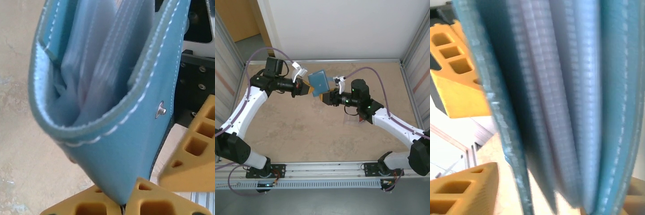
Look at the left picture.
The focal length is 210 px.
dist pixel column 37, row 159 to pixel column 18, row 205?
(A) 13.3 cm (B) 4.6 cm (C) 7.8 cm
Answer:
C
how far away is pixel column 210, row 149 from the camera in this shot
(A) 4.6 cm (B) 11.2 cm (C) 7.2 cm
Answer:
B
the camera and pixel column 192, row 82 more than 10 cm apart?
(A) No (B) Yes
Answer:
B
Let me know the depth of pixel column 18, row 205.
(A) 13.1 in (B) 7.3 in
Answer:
A
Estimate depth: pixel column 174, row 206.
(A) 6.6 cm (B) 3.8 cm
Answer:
A
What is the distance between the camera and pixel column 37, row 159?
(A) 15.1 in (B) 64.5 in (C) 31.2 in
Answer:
A
